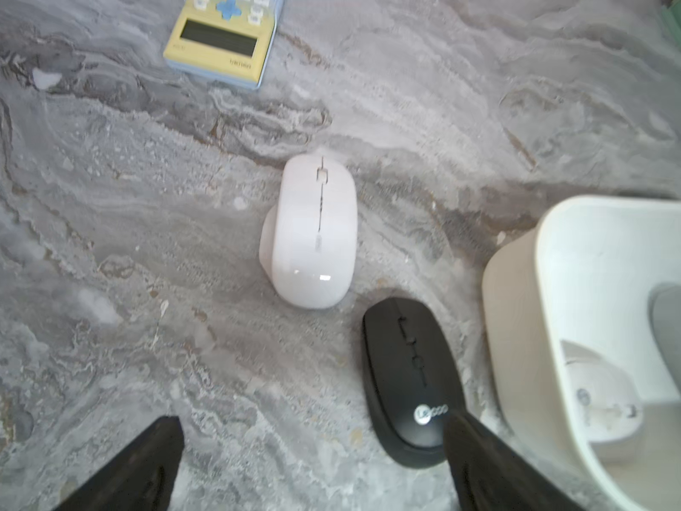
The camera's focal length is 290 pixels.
In the real world, how long is the oval white mouse at (x=314, y=231) (centimetres)? Round it.
Answer: approximately 11 centimetres
Is the breadth of the oval white mouse at (x=314, y=231) smaller than 13 centimetres?
Answer: yes
Give me the depth of the black mouse at (x=411, y=380). Answer in centimetres. Round it.
Answer: approximately 17 centimetres
What is the distance between the camera and the oval white mouse at (x=314, y=231) (centimetres)? Round it.
Answer: approximately 19 centimetres
